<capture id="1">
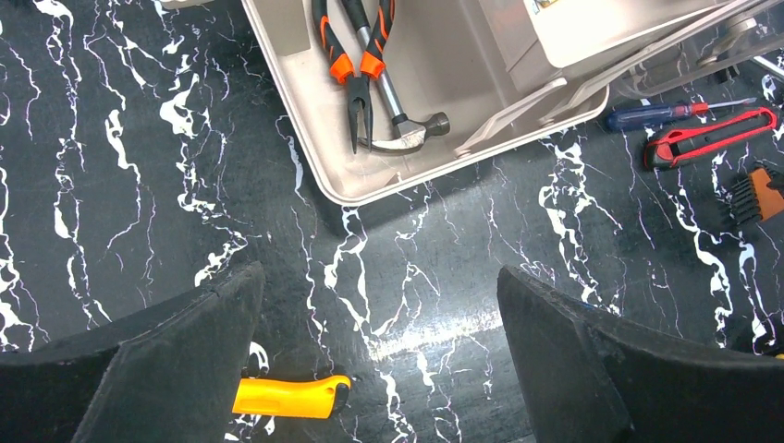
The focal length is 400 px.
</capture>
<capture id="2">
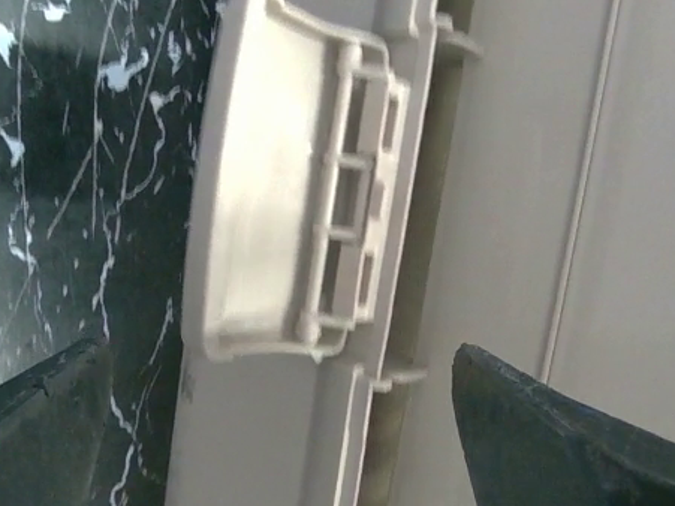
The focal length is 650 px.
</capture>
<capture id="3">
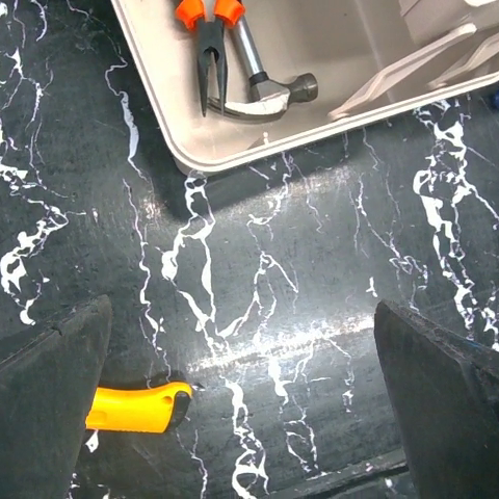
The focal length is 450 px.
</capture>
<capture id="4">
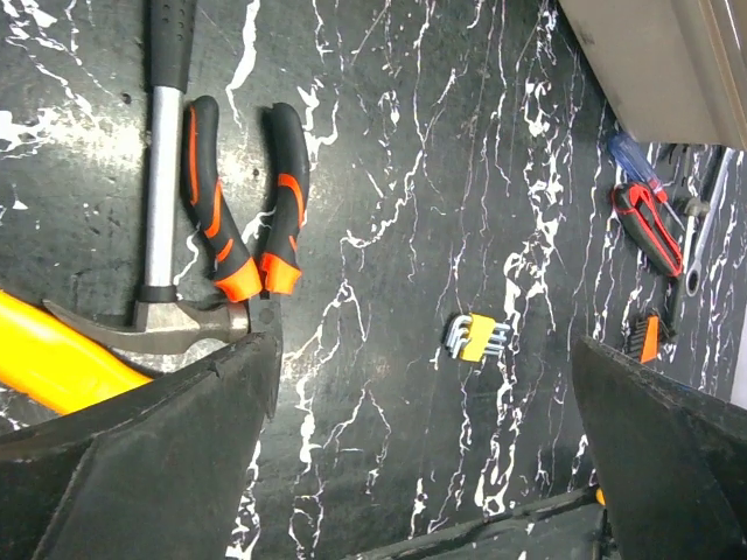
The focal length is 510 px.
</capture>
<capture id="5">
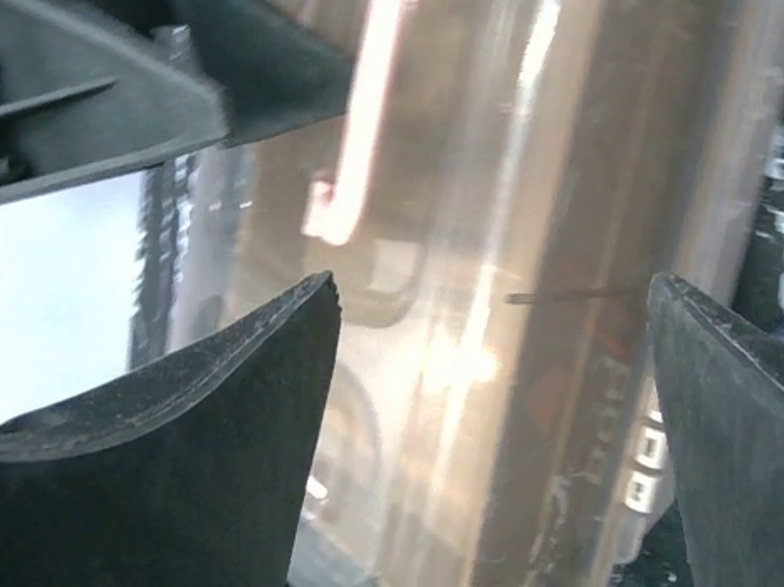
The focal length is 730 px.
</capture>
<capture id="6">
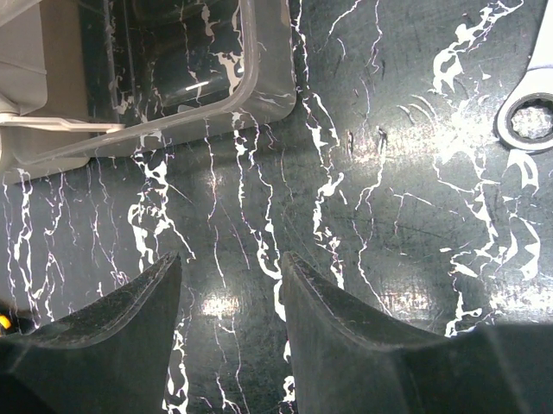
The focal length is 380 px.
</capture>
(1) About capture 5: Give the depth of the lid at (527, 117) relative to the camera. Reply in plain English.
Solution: About 237 mm.
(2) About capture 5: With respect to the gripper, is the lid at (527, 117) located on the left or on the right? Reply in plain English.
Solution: The lid at (527, 117)? right.
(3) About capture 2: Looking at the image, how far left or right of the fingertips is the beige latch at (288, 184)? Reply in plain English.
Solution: About 2 mm right, I think.
